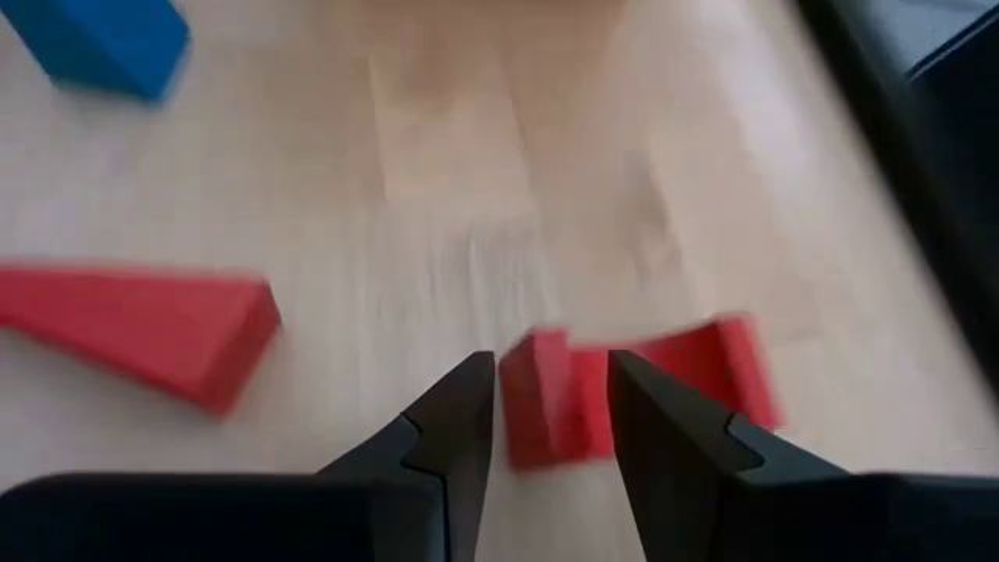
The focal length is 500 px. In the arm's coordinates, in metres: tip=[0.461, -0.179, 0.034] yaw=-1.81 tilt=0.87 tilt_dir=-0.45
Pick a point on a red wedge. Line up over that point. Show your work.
Red wedge: at (141, 327)
Where the gripper would land: (546, 372)
Error right in the image ≈ -0.079 m
Error up in the image ≈ 0.000 m
Image right, in the arm's axes = (cos(yaw), sin(yaw)) = (cos(-1.81), sin(-1.81)) = (-0.237, -0.972)
Image up, in the arm's axes = (-sin(yaw), cos(yaw)) = (0.972, -0.237)
Move = error right × image right + error up × image up = -0.079 × (-0.237, -0.972) + 0.000 × (0.972, -0.237) = (0.019, 0.077) m
New position = tip + move = (0.461, -0.179) + (0.019, 0.077) = (0.480, -0.102) m
Length of the move = √(0.019² + 0.077²) = 0.079 m
Lined up already (within 0.02 m)? 0.079 ≥ 0.02, so no
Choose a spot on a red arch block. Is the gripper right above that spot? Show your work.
Red arch block: at (590, 403)
Where the gripper would land: (546, 372)
Error right in the image ≈ 0.013 m
Error up in the image ≈ -0.005 m
Image right, in the arm's axes = (cos(yaw), sin(yaw)) = (cos(-1.81), sin(-1.81)) = (-0.237, -0.972)
Image up, in the arm's axes = (-sin(yaw), cos(yaw)) = (0.972, -0.237)
Move = error right × image right + error up × image up = 0.013 × (-0.237, -0.972) + (-0.005) × (0.972, -0.237) = (-0.008, -0.011) m
New position = tip + move = (0.461, -0.179) + (-0.008, -0.011) = (0.453, -0.190) m
Length of the move = √((-0.008)² + (-0.011)²) = 0.014 m
Lined up (within 0.02 m)? 0.014 < 0.02, so yes
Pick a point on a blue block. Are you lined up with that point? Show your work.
Blue block: at (102, 38)
Where the gripper would land: (546, 372)
Error right in the image ≈ -0.111 m
Error up in the image ≈ 0.074 m
Image right, in the arm's axes = (cos(yaw), sin(yaw)) = (cos(-1.81), sin(-1.81)) = (-0.237, -0.972)
Image up, in the arm's axes = (-sin(yaw), cos(yaw)) = (0.972, -0.237)
Move = error right × image right + error up × image up = -0.111 × (-0.237, -0.972) + 0.074 × (0.972, -0.237) = (0.098, 0.090) m
New position = tip + move = (0.461, -0.179) + (0.098, 0.090) = (0.559, -0.089) m
Length of the move = √(0.098² + 0.090²) = 0.133 m
Lined up (within 0.02 m)? 0.133 ≥ 0.02, so no
